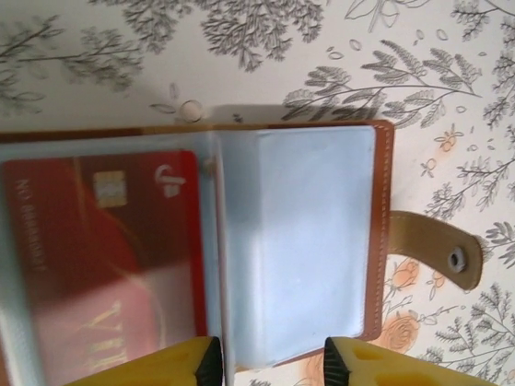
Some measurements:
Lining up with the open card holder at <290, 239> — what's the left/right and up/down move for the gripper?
0.3in right; 0.2in up
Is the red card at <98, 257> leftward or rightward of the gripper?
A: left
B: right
A
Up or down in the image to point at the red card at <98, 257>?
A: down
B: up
B
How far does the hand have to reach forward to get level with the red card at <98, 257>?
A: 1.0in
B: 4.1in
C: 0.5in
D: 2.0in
A
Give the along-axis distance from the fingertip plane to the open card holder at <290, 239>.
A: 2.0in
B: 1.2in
A
